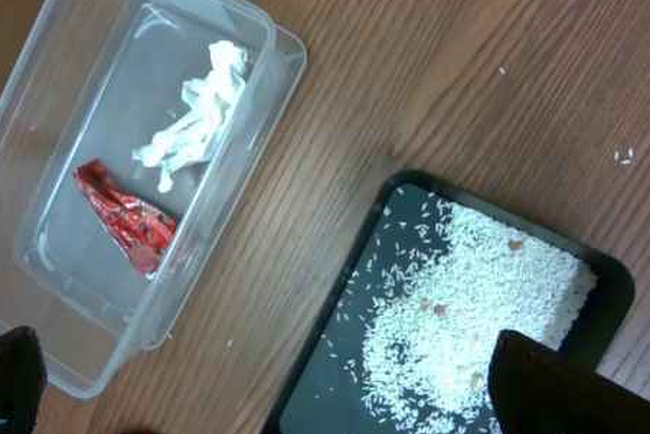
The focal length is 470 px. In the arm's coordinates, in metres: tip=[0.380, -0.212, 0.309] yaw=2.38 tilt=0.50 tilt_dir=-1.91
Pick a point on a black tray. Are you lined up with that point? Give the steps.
Black tray: pixel (608, 300)
Going straight down, the gripper lands at: (345, 231)
Gap right in the picture ~ 0.194 m
Gap up in the picture ~ -0.044 m
Picture right, in the arm's axes = (cos(yaw), sin(yaw)) = (cos(2.38), sin(2.38)) = (-0.724, 0.690)
Picture up, in the arm's axes = (-sin(yaw), cos(yaw)) = (-0.690, -0.724)
Move = gap right * picture right + gap up * picture up = 0.194 * (-0.724, 0.690) + (-0.044) * (-0.690, -0.724) = (-0.110, 0.166) m
Goal = tip + move = (0.380, -0.212) + (-0.110, 0.166) = (0.270, -0.046) m
Distance to move = sqrt((-0.110)**2 + 0.166**2) = 0.199 m
Lined up (within 0.02 m)? 0.199 >= 0.02, so no
